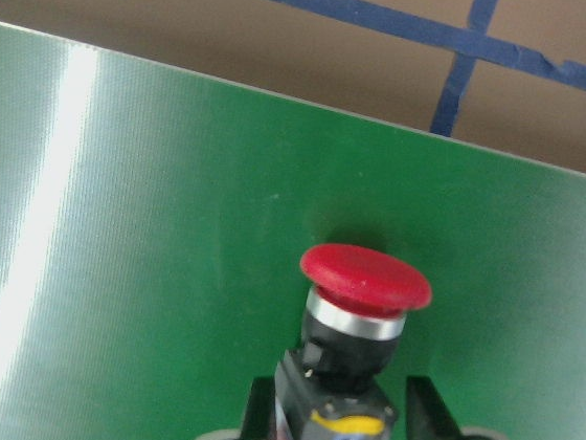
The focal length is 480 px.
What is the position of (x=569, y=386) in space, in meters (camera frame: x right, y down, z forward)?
(0.099, 0.060, 0.169)

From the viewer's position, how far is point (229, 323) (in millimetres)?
167

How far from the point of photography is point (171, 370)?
171mm

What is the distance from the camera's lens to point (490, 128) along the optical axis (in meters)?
0.215

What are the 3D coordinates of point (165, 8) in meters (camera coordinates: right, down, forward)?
(-0.054, -0.089, 0.208)

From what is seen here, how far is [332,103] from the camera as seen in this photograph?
21.5 centimetres

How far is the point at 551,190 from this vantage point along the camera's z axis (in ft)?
0.502

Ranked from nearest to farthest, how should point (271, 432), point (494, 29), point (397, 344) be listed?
point (271, 432) → point (397, 344) → point (494, 29)

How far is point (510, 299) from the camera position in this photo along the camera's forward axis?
163 millimetres

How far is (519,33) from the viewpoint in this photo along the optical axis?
20.5cm

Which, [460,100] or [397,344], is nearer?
[397,344]

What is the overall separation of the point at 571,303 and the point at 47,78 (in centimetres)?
18.5

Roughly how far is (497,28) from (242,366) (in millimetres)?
174

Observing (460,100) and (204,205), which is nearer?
(204,205)

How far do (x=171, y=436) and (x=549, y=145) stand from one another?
0.201 m

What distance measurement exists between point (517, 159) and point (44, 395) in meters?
0.180

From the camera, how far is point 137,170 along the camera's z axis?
15.6cm

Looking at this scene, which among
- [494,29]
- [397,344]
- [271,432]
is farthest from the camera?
[494,29]

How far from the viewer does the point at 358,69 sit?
0.211m

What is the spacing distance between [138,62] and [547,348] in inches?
6.52

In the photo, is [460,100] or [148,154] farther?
[460,100]

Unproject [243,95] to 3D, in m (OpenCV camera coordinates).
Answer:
(-0.015, -0.038, 0.149)

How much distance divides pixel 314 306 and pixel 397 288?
0.026 metres
